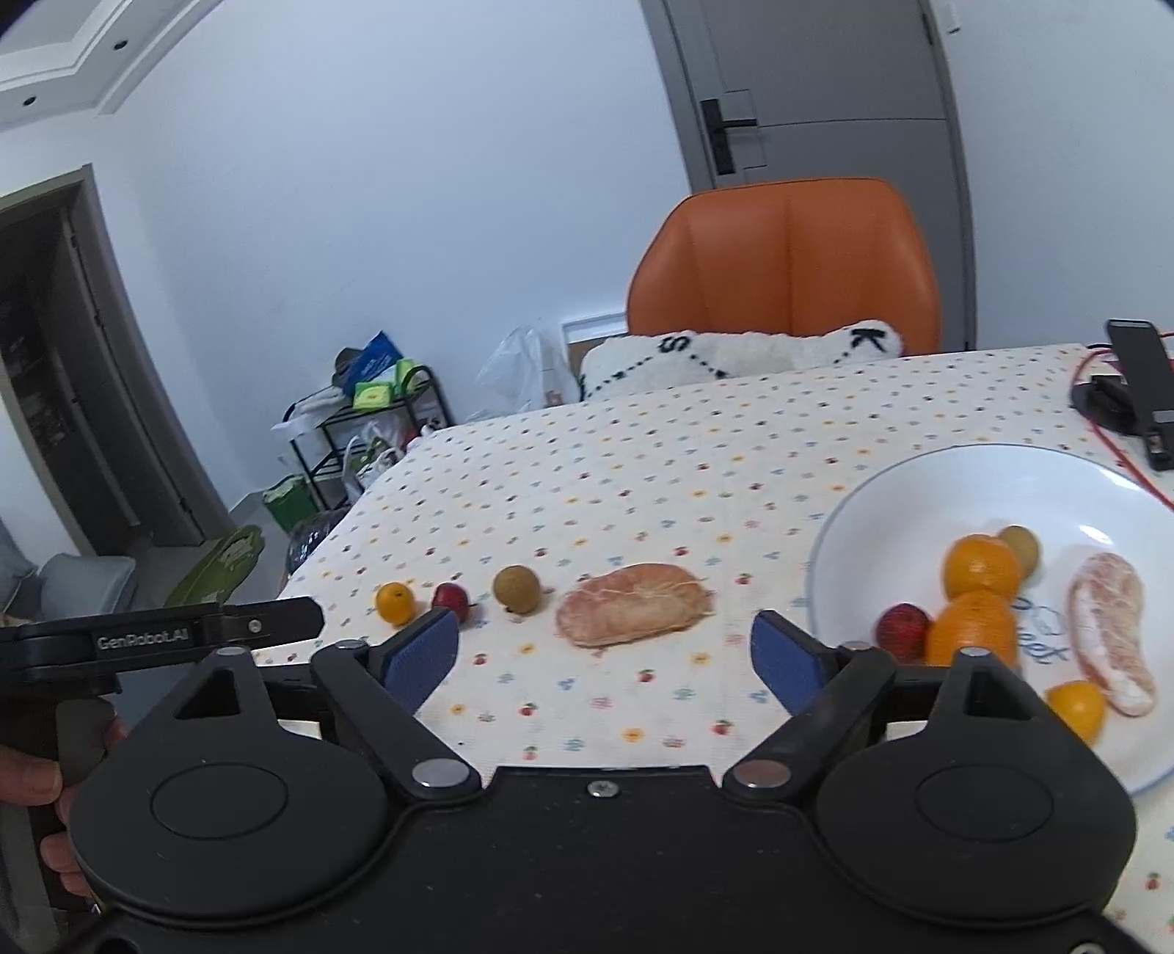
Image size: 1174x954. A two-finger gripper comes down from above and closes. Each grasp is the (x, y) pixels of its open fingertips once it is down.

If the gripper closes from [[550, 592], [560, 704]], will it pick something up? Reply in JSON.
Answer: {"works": false, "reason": "slips"}

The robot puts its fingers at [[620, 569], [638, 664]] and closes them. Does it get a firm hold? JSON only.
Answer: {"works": true}

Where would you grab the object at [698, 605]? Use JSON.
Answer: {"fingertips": [[550, 623], [715, 597]]}

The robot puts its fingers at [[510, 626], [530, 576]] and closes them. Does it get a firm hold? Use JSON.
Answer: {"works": true}

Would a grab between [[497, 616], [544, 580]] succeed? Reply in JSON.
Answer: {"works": true}

